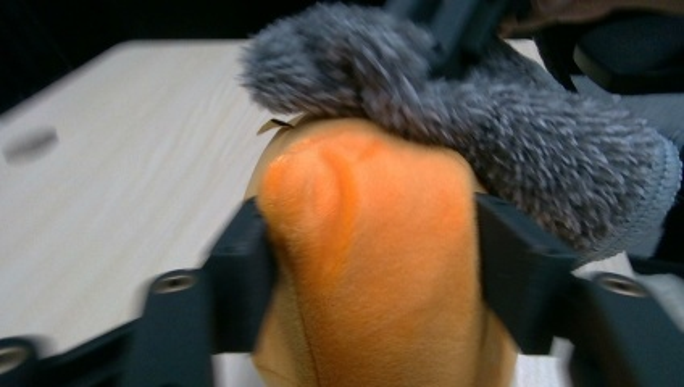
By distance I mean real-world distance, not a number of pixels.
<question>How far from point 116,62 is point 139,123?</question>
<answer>8.0 inches</answer>
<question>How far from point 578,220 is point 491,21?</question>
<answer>2.6 inches</answer>
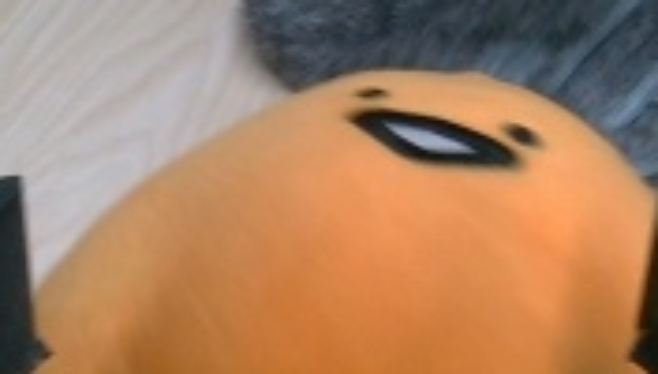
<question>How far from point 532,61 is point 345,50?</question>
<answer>2.4 inches</answer>
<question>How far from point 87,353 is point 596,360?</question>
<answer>2.4 inches</answer>
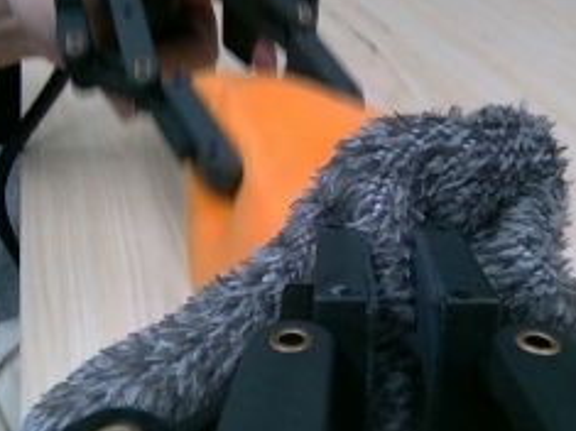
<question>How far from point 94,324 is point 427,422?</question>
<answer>8.3 inches</answer>
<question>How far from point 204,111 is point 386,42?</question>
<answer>11.4 inches</answer>
